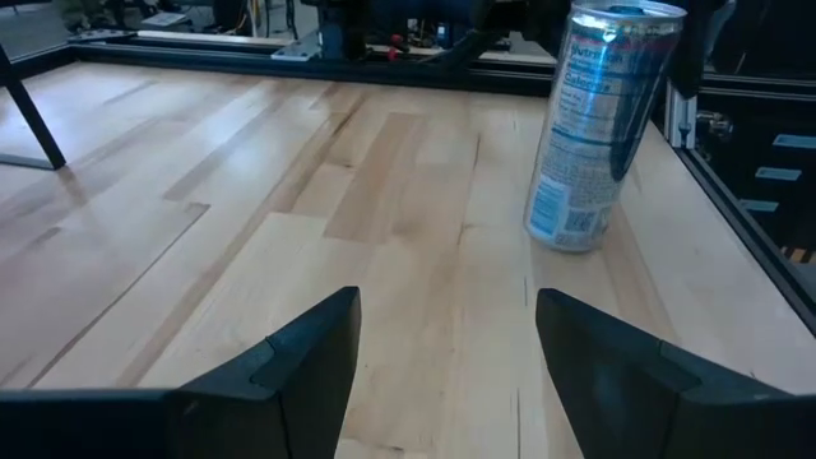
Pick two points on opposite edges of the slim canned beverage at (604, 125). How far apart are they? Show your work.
Physical span ≈ 5.0 cm
Edge pixels: (548, 111), (641, 134)
Span in pixels = √((641 - 548)² + (134 - 111)²) = 96 px
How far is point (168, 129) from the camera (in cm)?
38.8
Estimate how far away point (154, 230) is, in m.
0.268
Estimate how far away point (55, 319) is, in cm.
20.8
